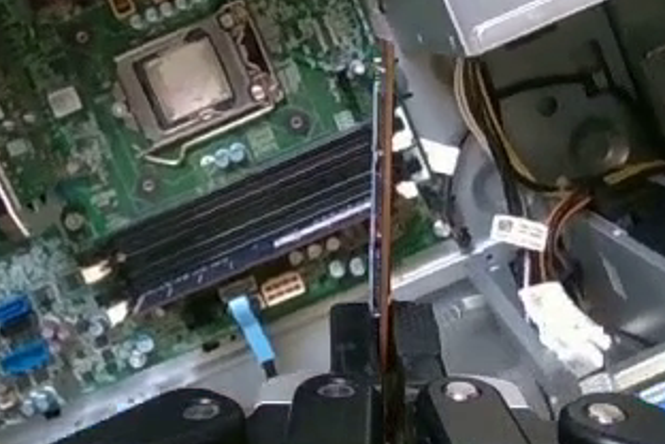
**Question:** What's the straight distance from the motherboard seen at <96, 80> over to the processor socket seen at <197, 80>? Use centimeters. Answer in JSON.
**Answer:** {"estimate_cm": 5}

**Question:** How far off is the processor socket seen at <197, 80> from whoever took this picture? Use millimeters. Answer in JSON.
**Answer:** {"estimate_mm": 386}

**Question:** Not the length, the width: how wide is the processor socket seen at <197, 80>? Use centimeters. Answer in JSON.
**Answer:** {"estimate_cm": 7}

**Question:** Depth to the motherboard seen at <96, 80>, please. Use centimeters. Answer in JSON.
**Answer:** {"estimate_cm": 39}

